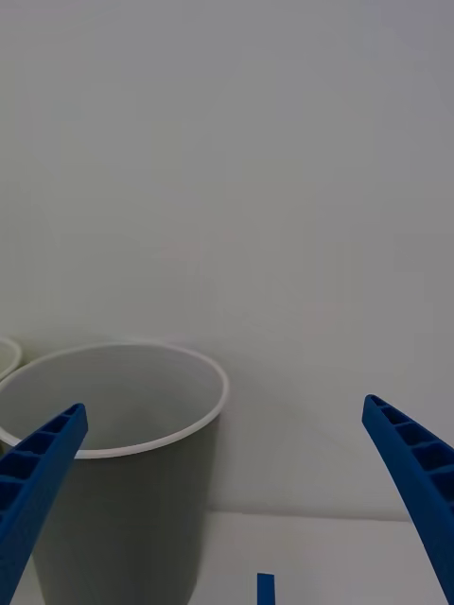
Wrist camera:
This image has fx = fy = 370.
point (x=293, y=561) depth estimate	425 mm
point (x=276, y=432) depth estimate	468 mm
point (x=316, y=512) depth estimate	500 mm
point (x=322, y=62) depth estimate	349 mm
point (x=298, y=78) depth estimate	354 mm
